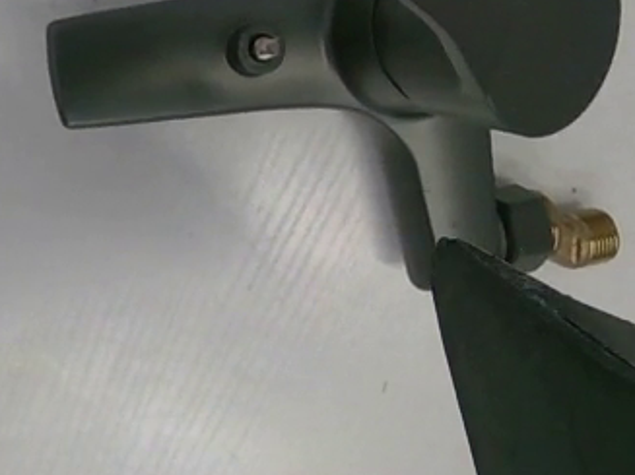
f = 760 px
From where the camera stands, is point column 278, row 20 or point column 439, row 450 closer?
Point column 278, row 20
What depth would a depth sensor at the camera report for point column 65, row 382?
Approximately 10.2 in
Point column 66, row 320 further away than point column 465, row 276? Write 1 for yes and 0 for no.
1
which of point column 164, row 402 and point column 604, row 415 does the camera see from farther away
Point column 164, row 402
Estimate the real-world distance between point column 278, row 20 and point column 604, row 415.
Approximately 5.9 in
